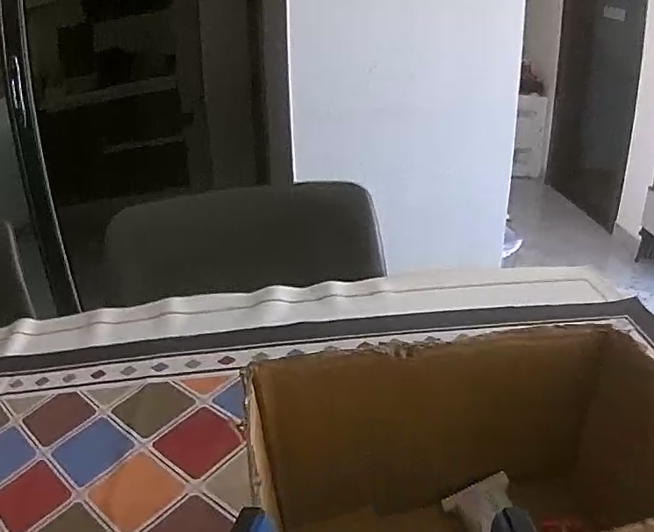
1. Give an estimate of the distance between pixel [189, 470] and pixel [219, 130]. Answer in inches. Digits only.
50.1
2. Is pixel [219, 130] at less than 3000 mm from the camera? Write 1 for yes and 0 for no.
1
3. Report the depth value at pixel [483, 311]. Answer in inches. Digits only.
24.1
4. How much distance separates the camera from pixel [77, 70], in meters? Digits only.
3.083
